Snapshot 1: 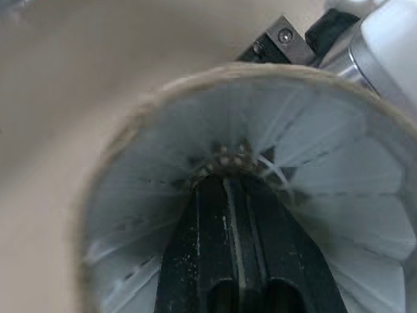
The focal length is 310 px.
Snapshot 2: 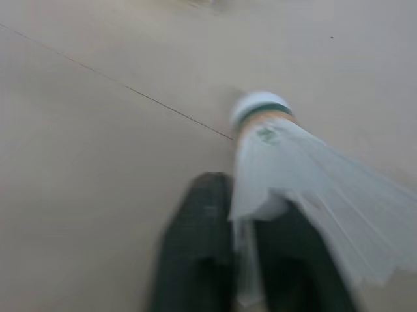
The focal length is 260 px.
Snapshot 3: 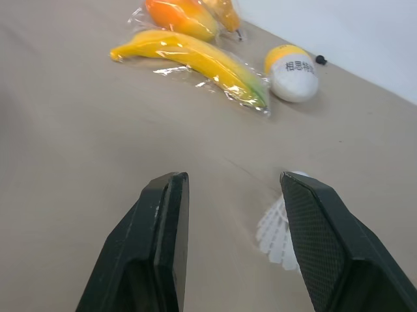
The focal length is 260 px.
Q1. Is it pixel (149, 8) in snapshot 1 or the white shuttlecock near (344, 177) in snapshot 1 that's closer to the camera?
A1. white shuttlecock near (344, 177) in snapshot 1

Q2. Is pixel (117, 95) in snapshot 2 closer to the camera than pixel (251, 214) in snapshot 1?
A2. no

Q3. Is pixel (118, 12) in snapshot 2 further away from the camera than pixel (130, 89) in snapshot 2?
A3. yes

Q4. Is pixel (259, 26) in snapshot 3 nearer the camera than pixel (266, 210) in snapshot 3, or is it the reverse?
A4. pixel (266, 210) in snapshot 3

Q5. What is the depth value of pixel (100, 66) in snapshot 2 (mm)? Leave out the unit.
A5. 124

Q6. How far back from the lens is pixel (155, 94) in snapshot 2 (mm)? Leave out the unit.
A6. 122

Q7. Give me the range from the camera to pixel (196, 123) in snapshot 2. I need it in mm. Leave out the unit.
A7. 118

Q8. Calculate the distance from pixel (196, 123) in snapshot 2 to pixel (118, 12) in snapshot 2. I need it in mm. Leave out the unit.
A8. 92

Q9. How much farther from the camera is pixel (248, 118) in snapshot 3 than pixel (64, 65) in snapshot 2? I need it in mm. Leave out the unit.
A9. 182

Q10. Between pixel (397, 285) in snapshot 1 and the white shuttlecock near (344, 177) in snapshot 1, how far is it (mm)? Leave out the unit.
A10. 27

